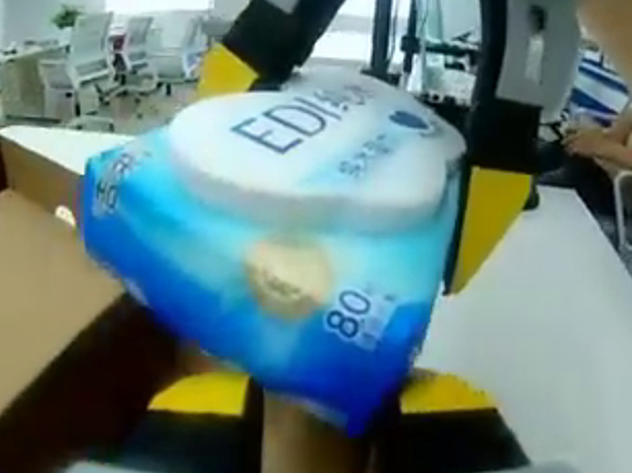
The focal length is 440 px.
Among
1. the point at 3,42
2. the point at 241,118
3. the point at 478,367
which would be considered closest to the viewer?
the point at 241,118

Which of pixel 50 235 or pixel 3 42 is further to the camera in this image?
pixel 3 42

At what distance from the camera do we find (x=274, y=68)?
0.449 feet

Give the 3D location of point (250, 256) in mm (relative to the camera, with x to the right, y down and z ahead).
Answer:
(-14, 4, 89)

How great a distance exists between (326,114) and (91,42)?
327.4 cm

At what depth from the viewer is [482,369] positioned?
29.2cm

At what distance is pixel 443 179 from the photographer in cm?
11.6

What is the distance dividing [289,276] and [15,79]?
148.77 inches

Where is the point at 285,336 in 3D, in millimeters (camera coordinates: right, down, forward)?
(-6, 21, 87)

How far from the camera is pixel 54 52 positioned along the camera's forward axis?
8.290 ft

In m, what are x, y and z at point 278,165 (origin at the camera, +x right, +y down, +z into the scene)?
(-0.009, -0.017, 0.100)

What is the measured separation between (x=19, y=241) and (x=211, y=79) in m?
0.170

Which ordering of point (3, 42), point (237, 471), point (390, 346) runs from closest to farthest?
point (237, 471) < point (390, 346) < point (3, 42)

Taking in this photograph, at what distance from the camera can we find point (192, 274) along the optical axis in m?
0.092

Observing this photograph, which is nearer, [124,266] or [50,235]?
[124,266]

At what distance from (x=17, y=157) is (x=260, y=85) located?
21.3 centimetres

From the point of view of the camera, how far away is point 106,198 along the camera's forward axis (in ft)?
0.321

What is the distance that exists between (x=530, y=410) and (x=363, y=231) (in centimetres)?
24.2

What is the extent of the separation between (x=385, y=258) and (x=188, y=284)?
0.044 m

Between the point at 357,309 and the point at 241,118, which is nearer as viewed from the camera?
the point at 357,309

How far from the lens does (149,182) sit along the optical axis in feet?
0.312

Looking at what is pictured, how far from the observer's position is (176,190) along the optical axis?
3.73 inches

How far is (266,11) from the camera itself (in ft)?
0.426
